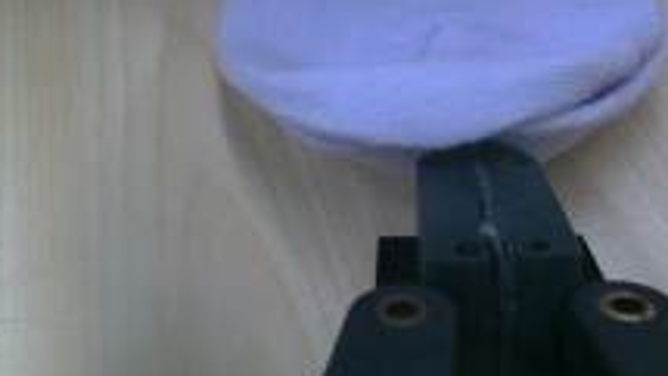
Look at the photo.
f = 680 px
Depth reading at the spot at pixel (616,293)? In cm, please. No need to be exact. 6
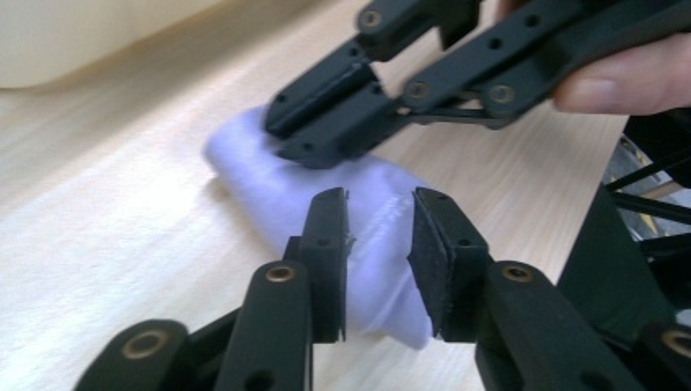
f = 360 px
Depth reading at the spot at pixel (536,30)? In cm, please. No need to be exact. 9
